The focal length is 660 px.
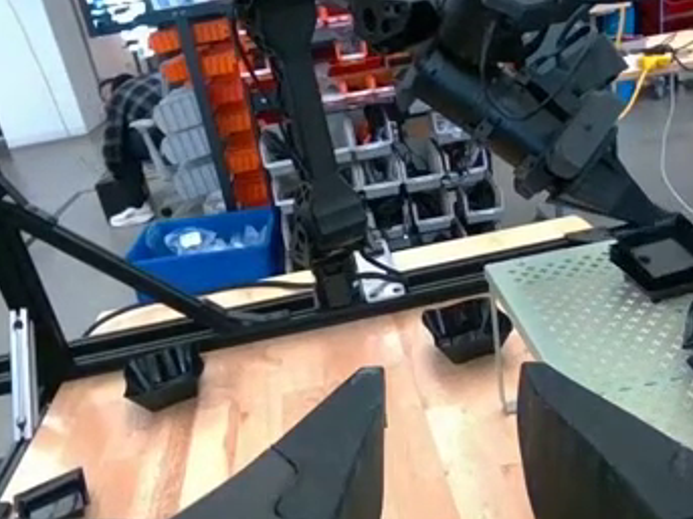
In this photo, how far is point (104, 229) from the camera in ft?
11.700

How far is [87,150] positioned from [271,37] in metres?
4.894

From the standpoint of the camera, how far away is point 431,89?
18.91 inches

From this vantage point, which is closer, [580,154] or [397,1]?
[580,154]

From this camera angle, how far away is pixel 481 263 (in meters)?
0.855

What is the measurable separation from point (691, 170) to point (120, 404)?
10.472ft

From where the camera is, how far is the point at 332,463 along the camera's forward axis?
0.070 meters

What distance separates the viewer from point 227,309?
82.1 cm

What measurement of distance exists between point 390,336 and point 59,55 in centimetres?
513.3

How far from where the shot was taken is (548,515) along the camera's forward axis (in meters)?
0.087

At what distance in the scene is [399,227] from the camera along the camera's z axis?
2.426m

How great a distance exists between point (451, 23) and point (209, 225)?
2.176 m

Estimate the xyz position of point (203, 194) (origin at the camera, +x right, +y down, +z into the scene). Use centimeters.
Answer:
(-59.1, -26.6, 275.0)

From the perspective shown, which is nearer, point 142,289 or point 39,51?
point 142,289

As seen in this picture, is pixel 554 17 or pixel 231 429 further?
pixel 231 429

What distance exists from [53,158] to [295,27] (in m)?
4.953

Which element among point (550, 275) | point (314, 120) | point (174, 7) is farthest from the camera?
point (174, 7)

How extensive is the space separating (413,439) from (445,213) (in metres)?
1.891

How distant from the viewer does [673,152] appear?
3455 mm

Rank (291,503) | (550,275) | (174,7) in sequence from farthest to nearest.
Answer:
(174,7) → (550,275) → (291,503)

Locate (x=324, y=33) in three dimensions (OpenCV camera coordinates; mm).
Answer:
(-71, -754, 2201)

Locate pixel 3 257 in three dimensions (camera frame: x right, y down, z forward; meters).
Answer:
(-0.381, -0.002, 0.744)

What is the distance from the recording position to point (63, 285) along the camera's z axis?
3.096 metres
